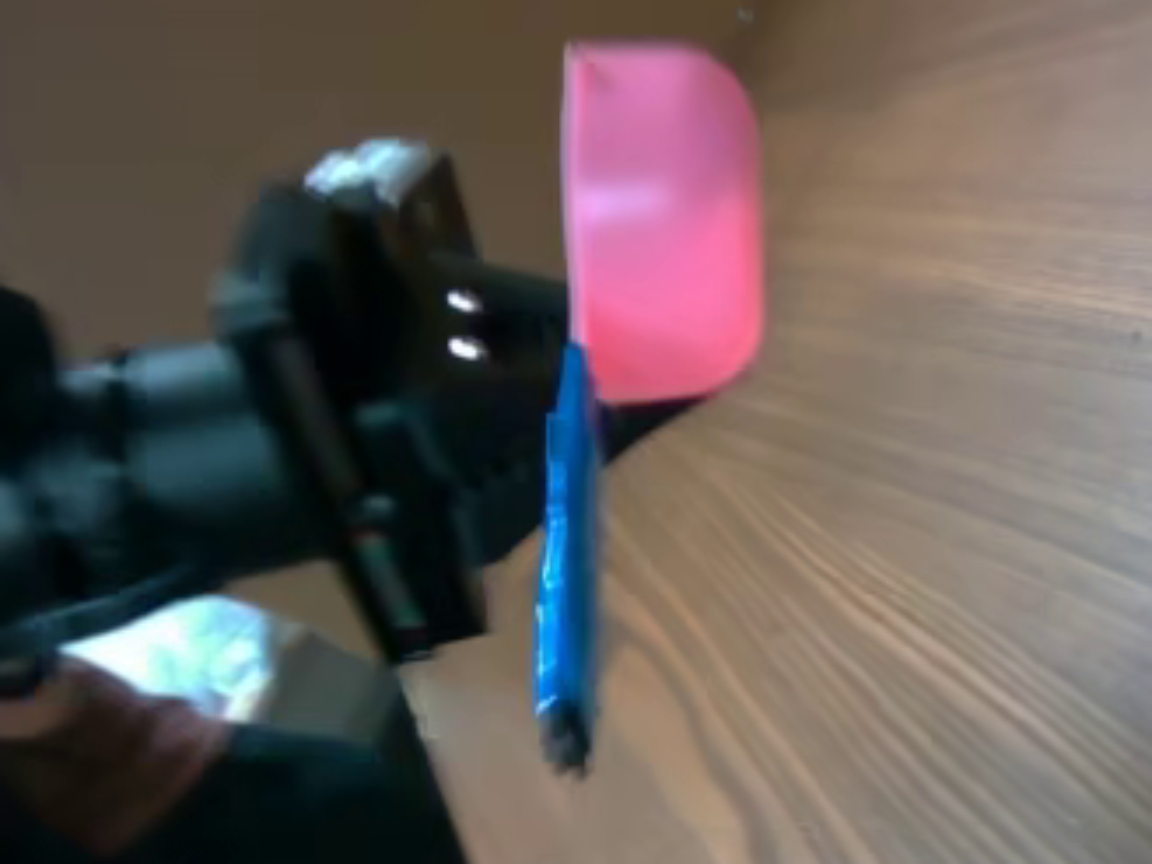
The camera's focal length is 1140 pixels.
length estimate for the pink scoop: 3 inches
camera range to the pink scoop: 8 inches
